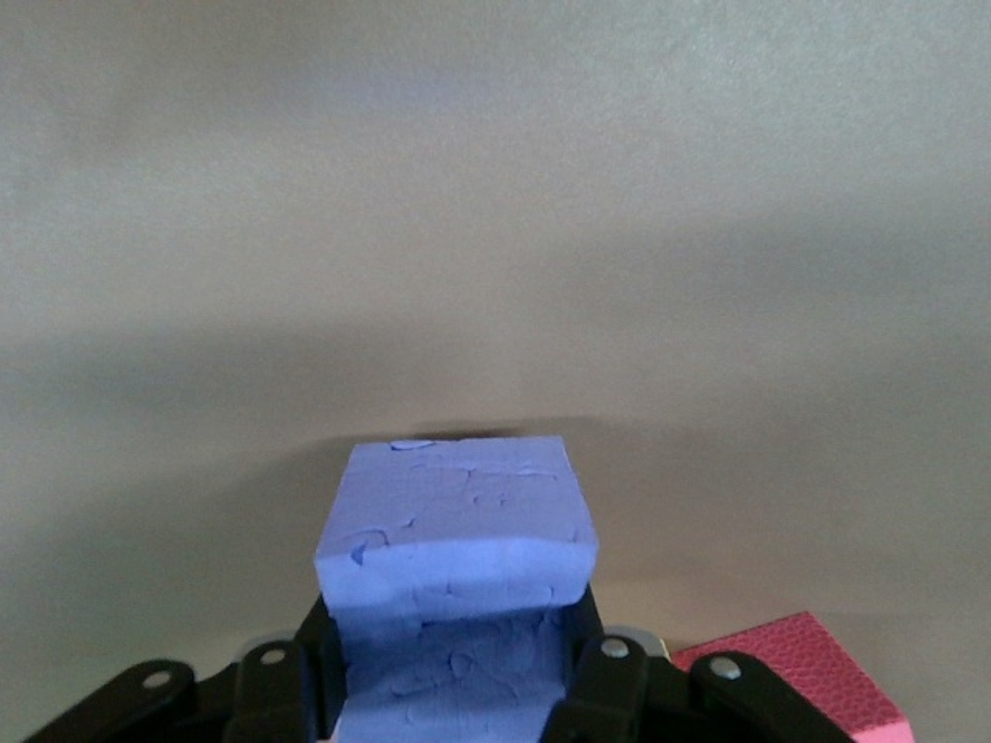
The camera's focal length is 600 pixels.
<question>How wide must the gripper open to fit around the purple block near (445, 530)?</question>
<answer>6.4 cm.</answer>
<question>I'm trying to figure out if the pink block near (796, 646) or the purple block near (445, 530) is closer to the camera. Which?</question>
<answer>The purple block.</answer>
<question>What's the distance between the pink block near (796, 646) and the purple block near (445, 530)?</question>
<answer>16.9 cm.</answer>
